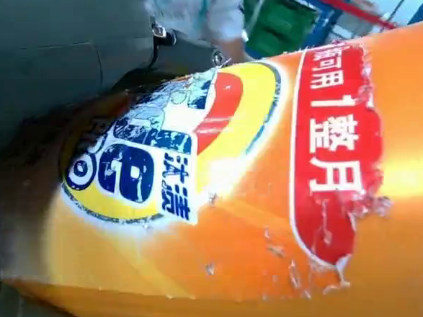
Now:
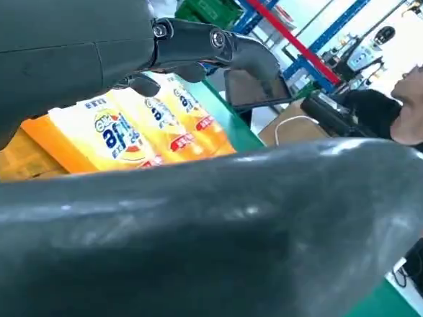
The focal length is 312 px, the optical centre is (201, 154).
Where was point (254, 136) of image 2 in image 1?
hidden
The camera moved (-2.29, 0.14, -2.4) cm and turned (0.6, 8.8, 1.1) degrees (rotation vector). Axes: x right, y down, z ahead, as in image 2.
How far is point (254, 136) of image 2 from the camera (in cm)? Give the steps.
Same point in image 1: hidden, so can't triangulate
Estimated depth ≈ 72.0 cm
